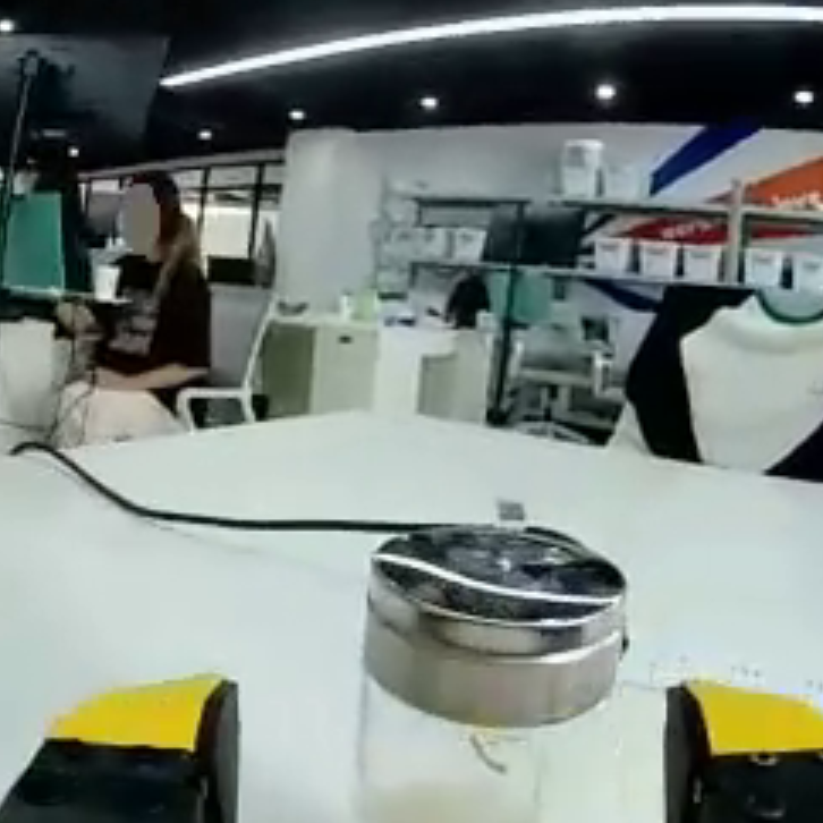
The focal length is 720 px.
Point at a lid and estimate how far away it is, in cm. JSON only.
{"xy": [494, 620], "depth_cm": 11.9}
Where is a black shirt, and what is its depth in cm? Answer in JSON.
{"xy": [161, 331], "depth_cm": 205.3}
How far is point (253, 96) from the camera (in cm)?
538.9
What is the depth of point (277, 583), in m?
0.410
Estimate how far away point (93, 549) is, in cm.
40.9
